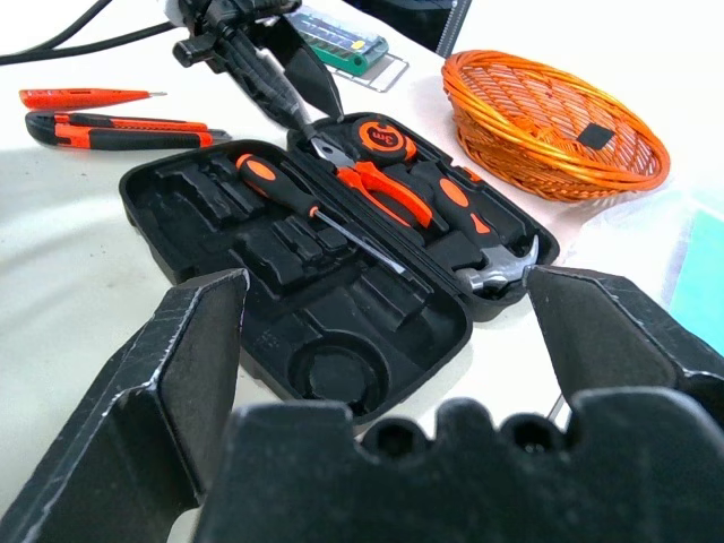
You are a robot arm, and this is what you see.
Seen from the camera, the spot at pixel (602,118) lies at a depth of 0.536m.
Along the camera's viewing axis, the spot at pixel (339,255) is 0.317m out.
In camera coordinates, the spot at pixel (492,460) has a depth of 0.053m.
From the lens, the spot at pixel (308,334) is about 0.262m away.
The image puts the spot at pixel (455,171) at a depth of 0.414m.
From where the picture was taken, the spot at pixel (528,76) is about 0.566m away.
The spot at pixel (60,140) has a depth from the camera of 0.338m.
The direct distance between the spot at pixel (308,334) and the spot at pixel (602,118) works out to 0.480m.
